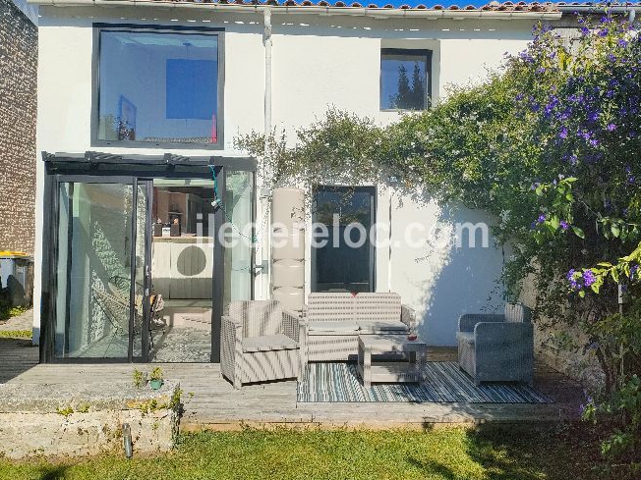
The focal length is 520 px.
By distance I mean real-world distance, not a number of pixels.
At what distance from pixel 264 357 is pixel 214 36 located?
548cm

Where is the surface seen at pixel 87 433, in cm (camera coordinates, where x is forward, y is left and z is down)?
(478, 207, 172)

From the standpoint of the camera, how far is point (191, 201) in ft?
37.6

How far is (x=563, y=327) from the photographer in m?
7.12

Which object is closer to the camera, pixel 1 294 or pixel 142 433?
pixel 142 433

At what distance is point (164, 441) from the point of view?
15.9 feet

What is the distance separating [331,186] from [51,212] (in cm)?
434

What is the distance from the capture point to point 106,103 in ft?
28.6

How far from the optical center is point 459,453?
4824 millimetres

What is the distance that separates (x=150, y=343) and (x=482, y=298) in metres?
5.53

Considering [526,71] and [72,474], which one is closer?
[72,474]

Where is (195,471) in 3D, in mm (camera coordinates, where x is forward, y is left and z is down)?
(4493, 1054, 1957)

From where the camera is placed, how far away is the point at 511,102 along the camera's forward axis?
798cm

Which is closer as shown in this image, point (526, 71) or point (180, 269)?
point (526, 71)

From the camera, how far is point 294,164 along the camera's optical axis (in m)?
8.73

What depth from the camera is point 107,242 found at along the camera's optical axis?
804cm

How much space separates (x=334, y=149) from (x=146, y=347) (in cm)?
429

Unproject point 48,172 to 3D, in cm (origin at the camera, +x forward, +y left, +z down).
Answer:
(787, 400, -100)

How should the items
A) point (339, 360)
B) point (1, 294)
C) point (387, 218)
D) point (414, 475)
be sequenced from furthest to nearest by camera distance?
point (1, 294) > point (387, 218) > point (339, 360) > point (414, 475)

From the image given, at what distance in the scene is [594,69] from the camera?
3972 mm

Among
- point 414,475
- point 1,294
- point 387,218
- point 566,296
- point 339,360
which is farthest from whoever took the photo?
point 1,294

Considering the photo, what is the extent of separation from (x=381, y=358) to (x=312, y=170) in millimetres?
3330

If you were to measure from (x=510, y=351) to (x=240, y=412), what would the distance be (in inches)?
133
